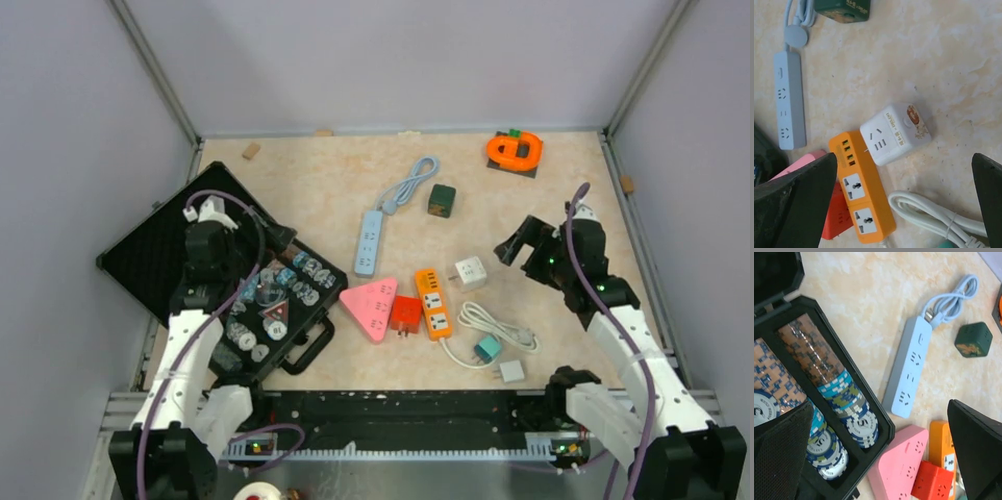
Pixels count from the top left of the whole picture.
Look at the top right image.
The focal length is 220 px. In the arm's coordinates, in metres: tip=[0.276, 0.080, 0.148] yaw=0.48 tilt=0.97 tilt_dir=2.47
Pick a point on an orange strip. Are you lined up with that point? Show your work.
Orange strip: pixel (862, 190)
Where the gripper would land if lowered vertically: (964, 141)
Error right in the image ≈ -0.133 m
Error up in the image ≈ -0.072 m
Image right, in the arm's axes = (cos(yaw), sin(yaw)) = (cos(0.48), sin(0.48)) = (0.887, 0.462)
Image up, in the arm's axes = (-sin(yaw), cos(yaw)) = (-0.462, 0.887)
Move = error right · image right + error up · image up = -0.133 · (0.887, 0.462) + (-0.072) · (-0.462, 0.887) = (-0.085, -0.125) m
New position = tip + move = (0.276, 0.080) + (-0.085, -0.125) = (0.191, -0.045) m
Length of the move = √((-0.085)² + (-0.125)²) = 0.151 m
Lined up (within 0.02 m)? 0.151 ≥ 0.02, so no
